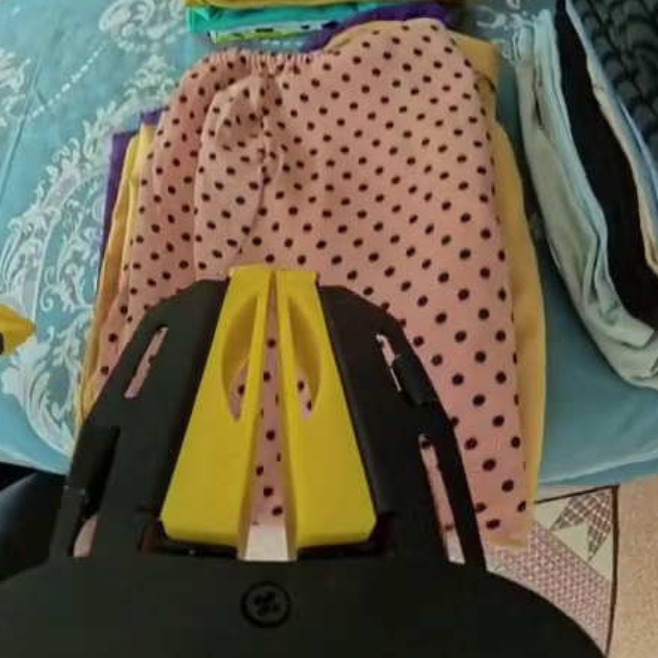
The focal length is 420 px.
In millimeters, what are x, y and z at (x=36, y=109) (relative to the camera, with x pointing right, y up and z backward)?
(-408, 306, -443)

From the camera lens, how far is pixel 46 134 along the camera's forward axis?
0.42 meters

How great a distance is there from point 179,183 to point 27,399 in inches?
9.47

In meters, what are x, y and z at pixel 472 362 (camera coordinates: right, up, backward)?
(0.078, -0.019, -0.222)

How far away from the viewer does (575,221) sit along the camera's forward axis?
282 mm

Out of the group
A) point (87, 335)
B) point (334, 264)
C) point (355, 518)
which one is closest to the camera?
point (355, 518)

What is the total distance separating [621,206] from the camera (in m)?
0.24

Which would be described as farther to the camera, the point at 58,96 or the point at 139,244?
the point at 58,96

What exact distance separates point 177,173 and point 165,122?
48 mm

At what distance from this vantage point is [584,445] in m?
0.29

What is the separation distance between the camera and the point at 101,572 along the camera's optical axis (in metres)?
0.05

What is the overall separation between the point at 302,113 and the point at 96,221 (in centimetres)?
23.7

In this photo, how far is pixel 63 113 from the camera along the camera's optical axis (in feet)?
1.41

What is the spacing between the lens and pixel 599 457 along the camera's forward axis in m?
0.29

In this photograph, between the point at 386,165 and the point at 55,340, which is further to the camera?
the point at 55,340

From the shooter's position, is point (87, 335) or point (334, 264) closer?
point (334, 264)

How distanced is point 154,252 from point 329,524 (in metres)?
0.26

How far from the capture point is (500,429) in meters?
0.21

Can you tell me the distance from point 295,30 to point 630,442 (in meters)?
0.52

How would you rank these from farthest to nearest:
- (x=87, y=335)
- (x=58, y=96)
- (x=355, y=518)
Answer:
(x=58, y=96)
(x=87, y=335)
(x=355, y=518)

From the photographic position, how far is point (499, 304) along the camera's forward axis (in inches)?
8.91

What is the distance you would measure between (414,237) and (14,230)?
434 millimetres

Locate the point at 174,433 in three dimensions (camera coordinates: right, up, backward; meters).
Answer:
(-0.027, -0.019, -0.072)
